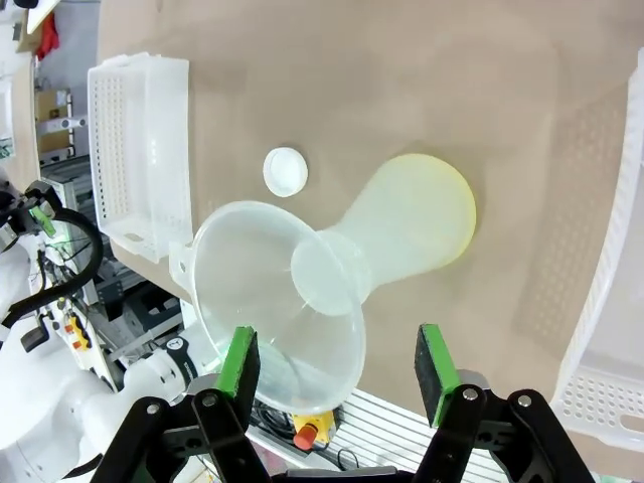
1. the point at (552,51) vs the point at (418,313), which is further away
point at (418,313)
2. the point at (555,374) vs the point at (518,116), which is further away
point at (555,374)
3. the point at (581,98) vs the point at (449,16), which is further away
point at (449,16)
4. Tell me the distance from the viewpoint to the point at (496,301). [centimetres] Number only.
31.4
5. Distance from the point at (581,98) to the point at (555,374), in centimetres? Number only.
25.7
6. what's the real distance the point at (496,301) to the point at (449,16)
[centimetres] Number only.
26.0
